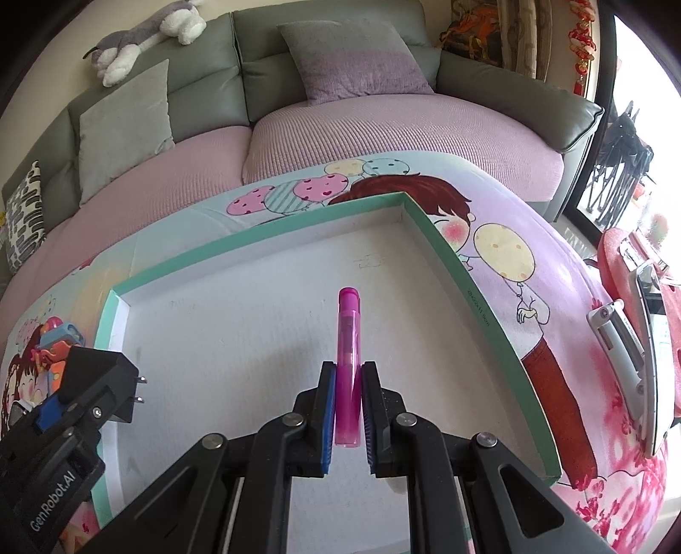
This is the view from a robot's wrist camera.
depth reading for the surface at (350, 519) (metres) = 0.105
depth reading for the surface at (428, 95) (metres) = 0.606
depth reading for the surface at (336, 87) (metres) = 0.548
depth reading for the surface at (352, 407) (metres) = 0.104
depth reading for the surface at (314, 440) (metres) = 0.071
depth reading for the surface at (234, 315) (metres) = 0.184
